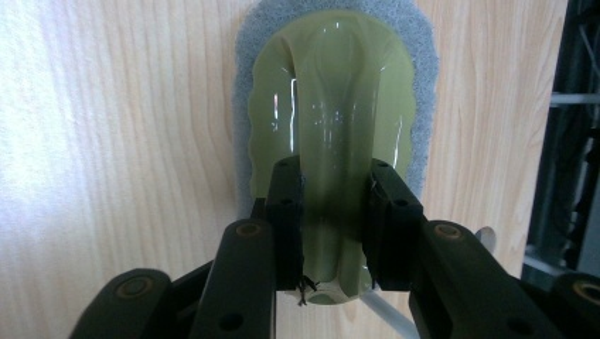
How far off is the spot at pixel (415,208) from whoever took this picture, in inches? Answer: About 3.0 in
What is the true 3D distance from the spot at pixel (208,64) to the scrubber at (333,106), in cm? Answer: About 10.3 cm
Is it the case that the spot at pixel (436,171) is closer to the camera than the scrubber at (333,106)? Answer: No
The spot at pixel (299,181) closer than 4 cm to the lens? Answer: No
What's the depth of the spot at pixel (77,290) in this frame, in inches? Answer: About 6.3 in
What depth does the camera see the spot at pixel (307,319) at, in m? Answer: About 0.237 m
